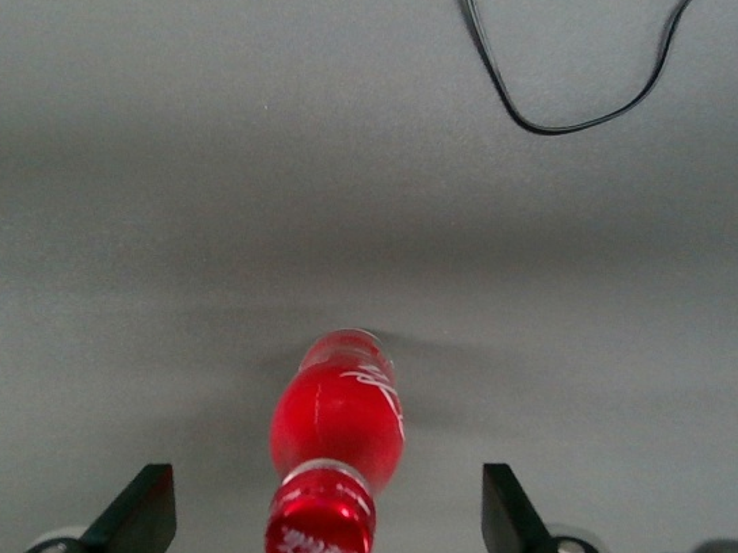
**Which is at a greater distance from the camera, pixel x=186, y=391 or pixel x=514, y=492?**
pixel x=186, y=391

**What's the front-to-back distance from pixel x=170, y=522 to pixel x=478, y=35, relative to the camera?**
154 millimeters

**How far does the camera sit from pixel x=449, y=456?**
299 millimeters

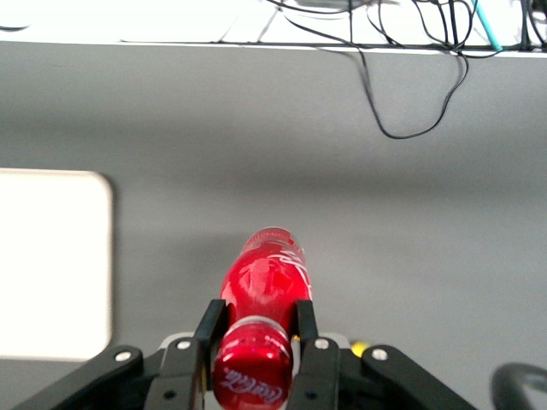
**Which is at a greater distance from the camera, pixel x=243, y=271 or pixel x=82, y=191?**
pixel x=82, y=191

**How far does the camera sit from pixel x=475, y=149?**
459 millimeters

